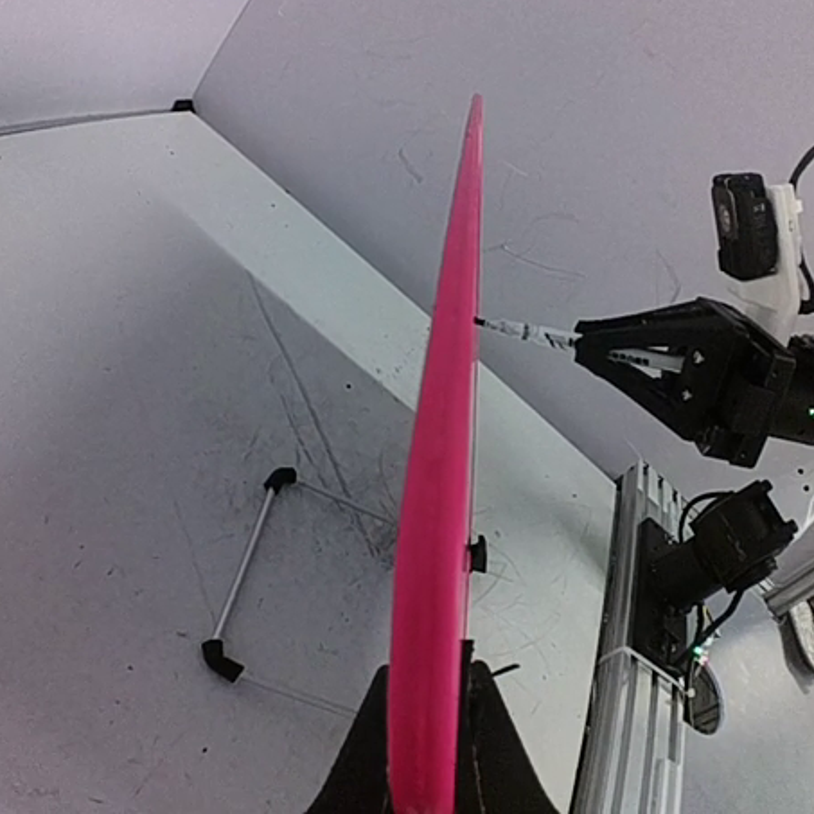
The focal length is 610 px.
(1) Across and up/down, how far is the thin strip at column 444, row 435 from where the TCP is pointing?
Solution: 0.1 centimeters to the right and 5.3 centimeters up.
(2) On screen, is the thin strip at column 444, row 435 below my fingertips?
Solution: No.
